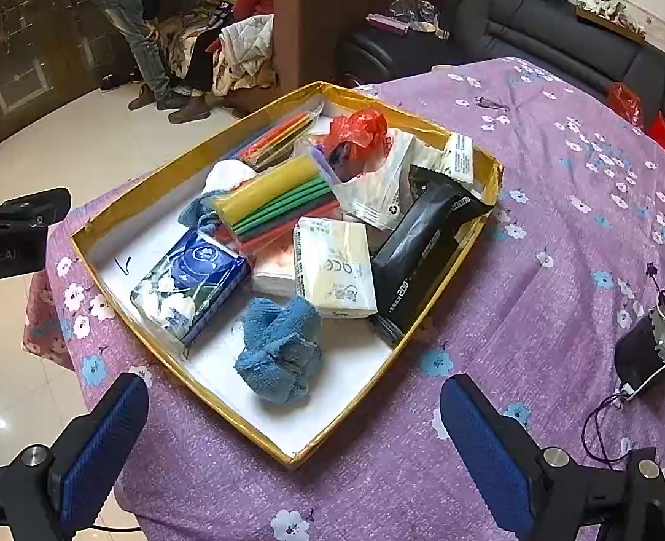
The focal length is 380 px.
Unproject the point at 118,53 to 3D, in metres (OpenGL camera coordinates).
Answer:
(-1.648, 1.736, -2.272)

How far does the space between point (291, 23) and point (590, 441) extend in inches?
57.87

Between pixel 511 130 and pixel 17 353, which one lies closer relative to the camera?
pixel 511 130

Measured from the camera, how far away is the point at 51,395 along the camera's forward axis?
36.54 inches

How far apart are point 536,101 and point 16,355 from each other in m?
1.671

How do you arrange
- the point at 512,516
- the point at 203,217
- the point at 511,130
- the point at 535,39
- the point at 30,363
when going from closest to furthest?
the point at 512,516 < the point at 203,217 < the point at 511,130 < the point at 30,363 < the point at 535,39

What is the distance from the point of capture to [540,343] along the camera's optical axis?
0.850 feet

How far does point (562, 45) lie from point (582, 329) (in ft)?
4.674

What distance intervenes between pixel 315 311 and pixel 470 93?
0.470 m

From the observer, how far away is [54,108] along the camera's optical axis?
2156mm

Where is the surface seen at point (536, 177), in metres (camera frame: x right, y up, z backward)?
(0.240, 0.105, -0.383)

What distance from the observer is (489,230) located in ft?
1.079

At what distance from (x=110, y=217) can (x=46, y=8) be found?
2.925m

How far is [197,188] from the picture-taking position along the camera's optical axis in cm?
32.5

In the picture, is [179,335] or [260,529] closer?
[260,529]

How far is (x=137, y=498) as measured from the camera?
17.3cm

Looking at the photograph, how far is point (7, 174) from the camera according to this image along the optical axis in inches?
64.88

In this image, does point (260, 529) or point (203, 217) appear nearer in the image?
point (260, 529)

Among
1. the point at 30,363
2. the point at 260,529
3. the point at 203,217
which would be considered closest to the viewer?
the point at 260,529

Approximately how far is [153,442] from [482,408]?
0.637 ft

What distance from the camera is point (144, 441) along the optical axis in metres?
0.195

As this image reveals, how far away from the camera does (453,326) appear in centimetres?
26.8

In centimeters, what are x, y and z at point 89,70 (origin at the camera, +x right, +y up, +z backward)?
(-185.6, 158.6, -219.2)
